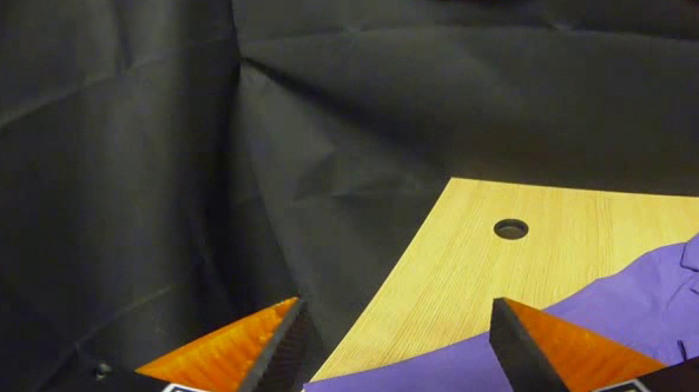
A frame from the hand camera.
the spot at pixel <580, 174>/the spot at pixel <401, 359> closer to camera ... The spot at pixel <401, 359>
range to the spot at pixel <288, 233> ... 91 cm
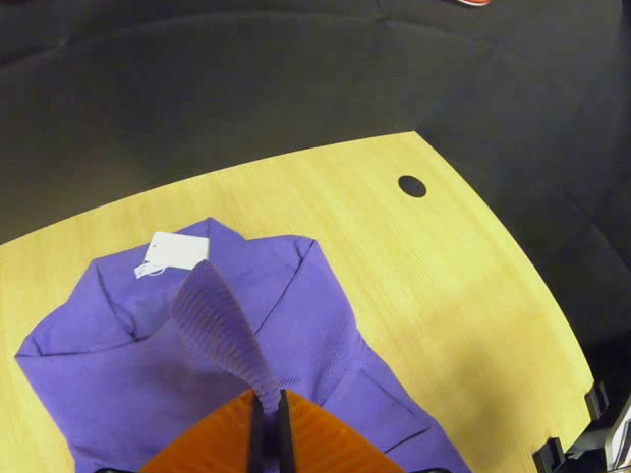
the spot at pixel <53, 357>/the spot at pixel <388, 279> closer to camera ... The spot at pixel <53, 357>
range to the spot at pixel <120, 270> ... 36 cm
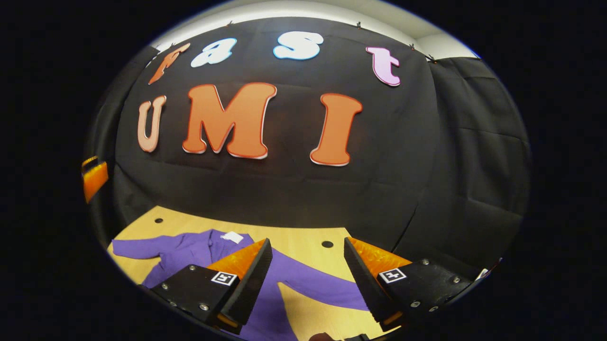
the spot at pixel <408, 256>/the spot at pixel <193, 117> closer to camera ... The spot at pixel <193, 117>
range to the spot at pixel <385, 211> ... 70 cm
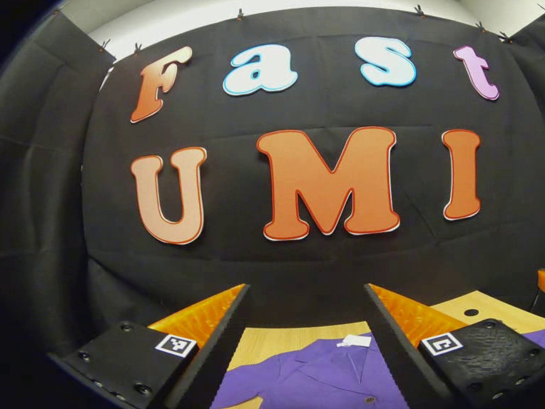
range to the spot at pixel <235, 279> ... 66 cm
